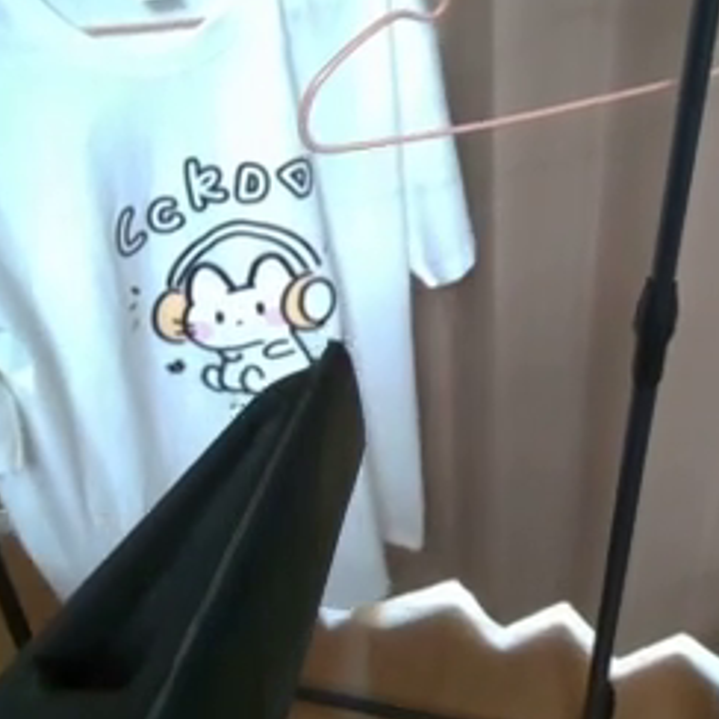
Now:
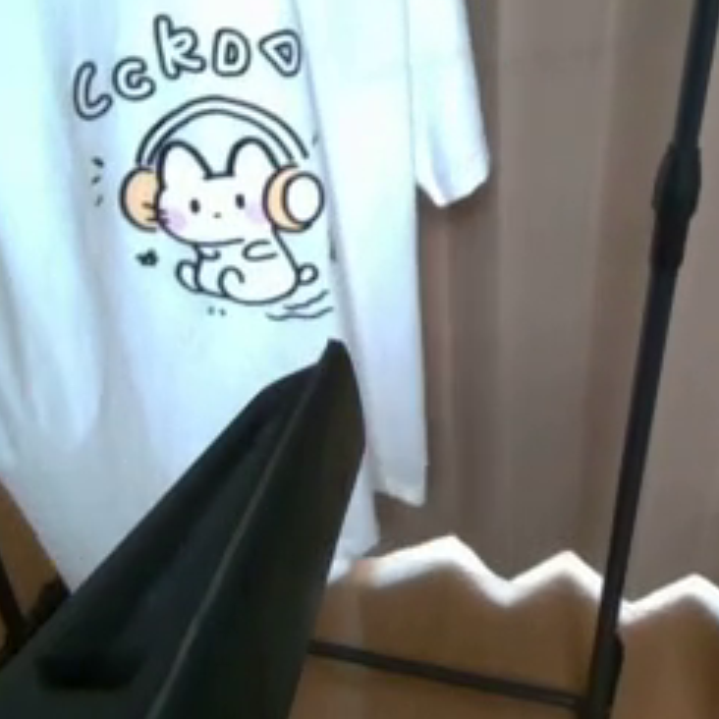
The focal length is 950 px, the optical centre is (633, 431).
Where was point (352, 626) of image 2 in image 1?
[357, 670]
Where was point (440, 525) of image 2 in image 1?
[442, 572]
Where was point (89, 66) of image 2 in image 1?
[129, 210]
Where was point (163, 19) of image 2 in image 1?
[192, 161]
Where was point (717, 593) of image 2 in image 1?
[703, 652]
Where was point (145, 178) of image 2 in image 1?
[175, 298]
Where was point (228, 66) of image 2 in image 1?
[249, 194]
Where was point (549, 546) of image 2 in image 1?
[545, 596]
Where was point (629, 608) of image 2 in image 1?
[619, 664]
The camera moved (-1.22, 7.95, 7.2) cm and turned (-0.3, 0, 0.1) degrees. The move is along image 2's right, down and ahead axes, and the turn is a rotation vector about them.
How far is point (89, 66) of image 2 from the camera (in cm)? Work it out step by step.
Match in image 1: (129, 210)
Lens distortion: small
With the camera's turn undone = (129, 210) rotated by (0.3, 0, -0.1) degrees = (128, 206)
Disparity in y = 206 − 66 = 140 px
Pixels from centre = 206 − 431 = -225 px
Depth = (focal length × move down − pixels from centre × move ahead) ÷ disparity = (950 × 7.95 − (-225) × 7.2) ÷ 140 = (7552.5 − (-1620)) ÷ 140 = 9172.5 ÷ 140 = 65.5 cm
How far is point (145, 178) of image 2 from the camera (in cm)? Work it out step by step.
Match in image 1: (175, 298)
Lens distortion: small
With the camera's turn undone = (175, 298) rotated by (0.3, 0, -0.1) degrees = (174, 294)
Disparity in y = 294 − 178 = 116 px
Pixels from centre = 294 − 431 = -137 px
Depth = (focal length × move down − pixels from centre × move ahead) ÷ disparity = (950 × 7.95 − (-137) × 7.2) ÷ 116 = (7552.5 − (-986.4)) ÷ 116 = 8538.9 ÷ 116 = 73.6 cm
